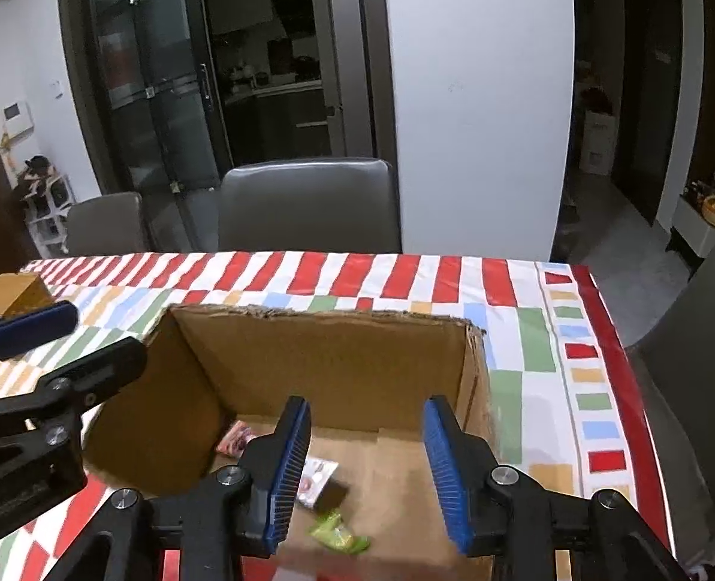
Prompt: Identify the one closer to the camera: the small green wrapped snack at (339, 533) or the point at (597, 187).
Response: The closer one is the small green wrapped snack at (339, 533).

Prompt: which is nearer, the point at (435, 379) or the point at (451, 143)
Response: The point at (435, 379) is closer to the camera.

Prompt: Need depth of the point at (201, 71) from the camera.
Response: Approximately 122.3 cm.

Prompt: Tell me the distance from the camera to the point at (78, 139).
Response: Approximately 141.2 cm.

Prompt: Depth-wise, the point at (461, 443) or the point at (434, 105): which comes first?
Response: The point at (461, 443) sits closer.

